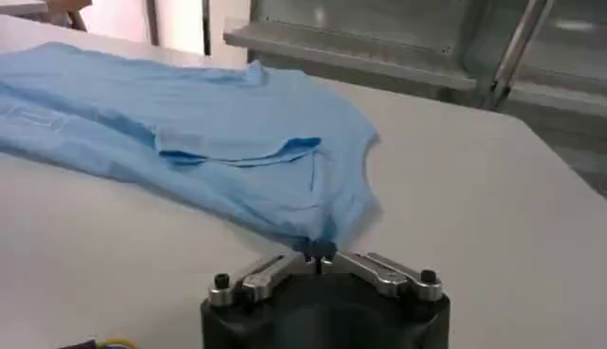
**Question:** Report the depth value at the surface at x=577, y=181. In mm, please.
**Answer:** 402 millimetres

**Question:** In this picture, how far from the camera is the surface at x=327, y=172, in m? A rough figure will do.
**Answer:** 0.33 metres

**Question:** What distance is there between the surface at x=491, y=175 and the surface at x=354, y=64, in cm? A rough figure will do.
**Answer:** 82 centimetres

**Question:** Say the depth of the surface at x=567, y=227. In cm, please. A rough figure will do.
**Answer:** 31 centimetres

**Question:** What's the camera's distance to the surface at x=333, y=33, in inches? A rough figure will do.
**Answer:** 54 inches

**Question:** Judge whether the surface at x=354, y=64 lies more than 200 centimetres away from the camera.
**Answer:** no

